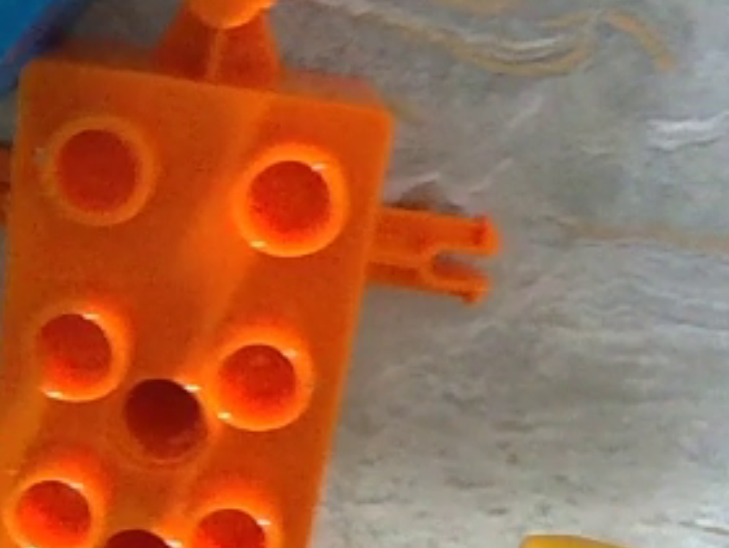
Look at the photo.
Could you estimate how far the spot at [595, 271] is from the camera?
Options: 8 cm | 5 cm | 4 cm | 11 cm
11 cm
Could you estimate how far the long orange lego seen at [177, 448] is from the camera?
Options: 6 cm | 3 cm | 9 cm | 4 cm
9 cm
Could you estimate how far the spot at [587, 240] is from the camera?
Options: 19 cm | 11 cm
11 cm
Could you estimate how far the spot at [219, 71] is from the camera?
Options: 9 cm | 15 cm | 26 cm | 45 cm
9 cm
